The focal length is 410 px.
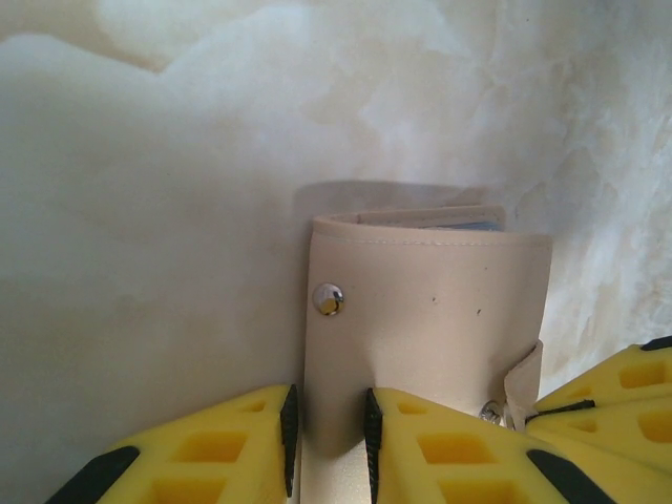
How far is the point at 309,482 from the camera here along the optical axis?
0.317 ft

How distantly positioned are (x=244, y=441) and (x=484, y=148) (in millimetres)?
103

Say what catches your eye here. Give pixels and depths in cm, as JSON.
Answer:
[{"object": "stud", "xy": [329, 299], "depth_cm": 8.5}]

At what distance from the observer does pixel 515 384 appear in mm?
114

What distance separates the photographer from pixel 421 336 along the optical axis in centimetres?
9.5

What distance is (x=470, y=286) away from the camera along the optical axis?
100 millimetres

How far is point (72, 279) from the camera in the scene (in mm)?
65

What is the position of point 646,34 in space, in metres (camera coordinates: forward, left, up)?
(0.179, -0.139, 0.097)

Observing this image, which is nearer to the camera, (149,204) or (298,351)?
(149,204)

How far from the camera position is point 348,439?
3.64 inches

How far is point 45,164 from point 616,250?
0.236m

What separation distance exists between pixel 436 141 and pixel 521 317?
0.056 metres

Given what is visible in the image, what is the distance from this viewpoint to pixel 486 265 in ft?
0.336

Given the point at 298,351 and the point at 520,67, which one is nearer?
the point at 298,351

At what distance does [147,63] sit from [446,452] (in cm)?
8.2

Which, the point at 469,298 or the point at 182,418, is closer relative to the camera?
the point at 182,418

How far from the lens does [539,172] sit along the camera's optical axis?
145 mm

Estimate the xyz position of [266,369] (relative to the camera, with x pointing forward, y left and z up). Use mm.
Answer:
(90, 14, -25)
